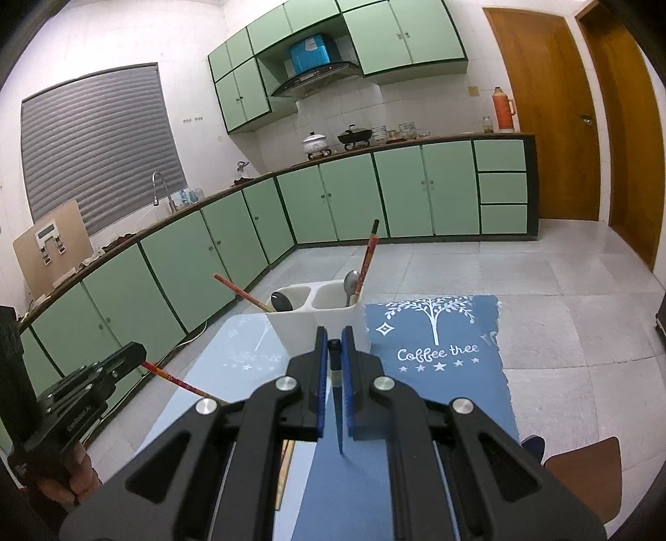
Tell me if the point at (220, 155) is farther away than the dark spoon at pixel (281, 301). yep
Tell me if the point at (257, 101) is farther away than the point at (185, 442). yep
Tell me if the point at (323, 231) is farther away than the point at (388, 180). yep
Tell me if the point at (516, 294) is farther away than the point at (293, 203). nope
What's the spatial distance between the dark spoon at pixel (281, 301) and the point at (257, 101) (m)? about 2.31m
